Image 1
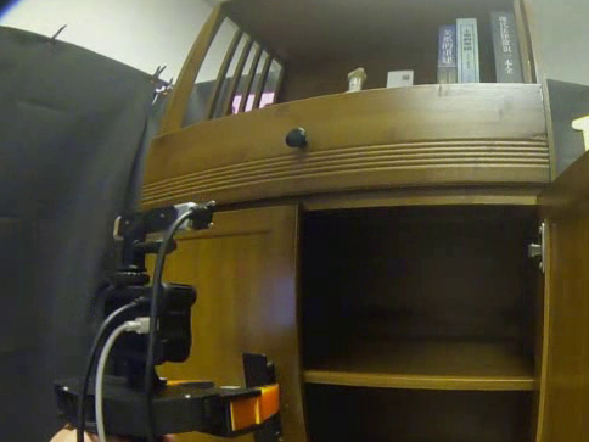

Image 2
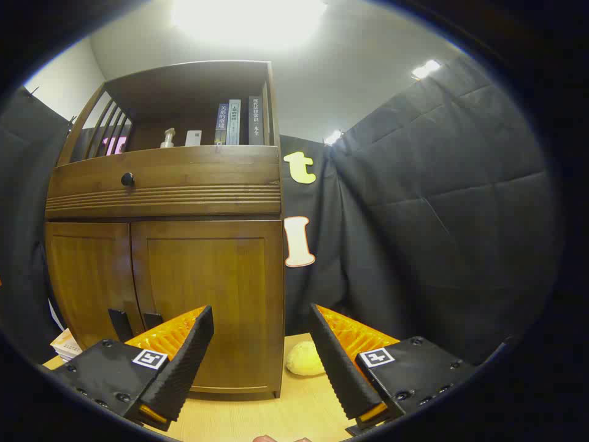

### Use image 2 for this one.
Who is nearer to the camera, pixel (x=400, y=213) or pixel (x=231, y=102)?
pixel (x=231, y=102)

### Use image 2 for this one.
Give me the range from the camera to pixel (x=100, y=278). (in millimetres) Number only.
222

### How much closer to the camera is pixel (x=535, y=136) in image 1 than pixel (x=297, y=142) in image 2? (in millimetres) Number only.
929

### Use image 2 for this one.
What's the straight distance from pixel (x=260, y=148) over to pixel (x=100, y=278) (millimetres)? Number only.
440

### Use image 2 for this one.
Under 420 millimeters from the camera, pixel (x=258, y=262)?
yep

